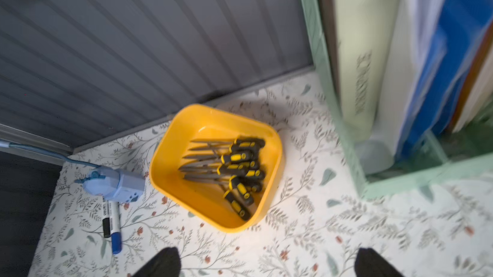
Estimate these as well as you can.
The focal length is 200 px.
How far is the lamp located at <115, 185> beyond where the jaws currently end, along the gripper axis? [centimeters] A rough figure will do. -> approximately 26 cm
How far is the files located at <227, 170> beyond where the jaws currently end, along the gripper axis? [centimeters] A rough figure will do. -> approximately 24 cm
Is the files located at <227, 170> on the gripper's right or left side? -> left
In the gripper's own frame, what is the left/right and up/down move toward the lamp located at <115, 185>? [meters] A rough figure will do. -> 0.31 m to the left / 0.16 m down
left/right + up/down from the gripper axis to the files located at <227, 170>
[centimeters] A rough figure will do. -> 8 cm to the left / 12 cm down
